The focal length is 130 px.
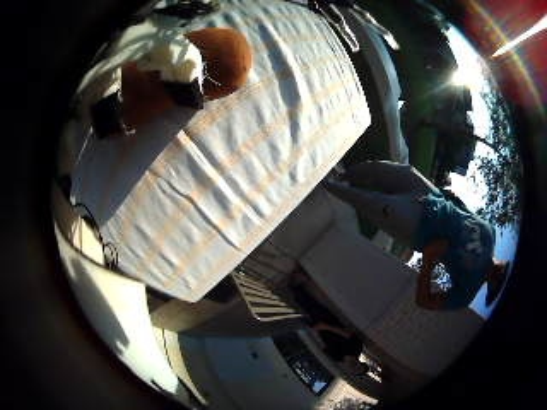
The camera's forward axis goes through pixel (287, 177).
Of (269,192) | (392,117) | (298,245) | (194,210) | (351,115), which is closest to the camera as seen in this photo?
(194,210)

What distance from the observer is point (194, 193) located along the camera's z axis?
162mm

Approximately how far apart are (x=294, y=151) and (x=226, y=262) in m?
0.25

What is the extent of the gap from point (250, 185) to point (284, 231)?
1.20 metres

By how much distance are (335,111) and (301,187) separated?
0.608 ft

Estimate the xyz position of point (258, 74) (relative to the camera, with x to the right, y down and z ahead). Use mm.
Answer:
(-39, -175, 152)

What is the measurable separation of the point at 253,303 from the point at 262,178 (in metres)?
0.42

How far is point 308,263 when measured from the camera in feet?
4.95

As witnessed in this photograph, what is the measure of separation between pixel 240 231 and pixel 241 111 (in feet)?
0.64

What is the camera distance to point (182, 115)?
0.12m

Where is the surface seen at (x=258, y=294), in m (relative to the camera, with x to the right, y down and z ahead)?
(-0.090, 0.370, 0.363)

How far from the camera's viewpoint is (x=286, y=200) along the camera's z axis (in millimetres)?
250

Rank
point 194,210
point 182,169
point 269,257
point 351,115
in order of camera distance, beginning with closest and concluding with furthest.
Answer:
point 182,169
point 194,210
point 351,115
point 269,257

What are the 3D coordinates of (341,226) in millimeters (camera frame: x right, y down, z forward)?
(771, 516, 1644)

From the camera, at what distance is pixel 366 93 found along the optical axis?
1260 mm

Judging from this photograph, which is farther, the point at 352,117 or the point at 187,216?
the point at 352,117

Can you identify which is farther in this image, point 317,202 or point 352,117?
point 317,202

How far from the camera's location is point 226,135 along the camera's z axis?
16.2cm

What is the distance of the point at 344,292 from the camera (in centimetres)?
103.0

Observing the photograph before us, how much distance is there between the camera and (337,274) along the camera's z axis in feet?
4.04

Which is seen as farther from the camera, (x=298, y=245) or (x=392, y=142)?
(x=392, y=142)

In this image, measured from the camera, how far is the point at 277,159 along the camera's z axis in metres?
0.21

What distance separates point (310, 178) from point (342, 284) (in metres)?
1.47
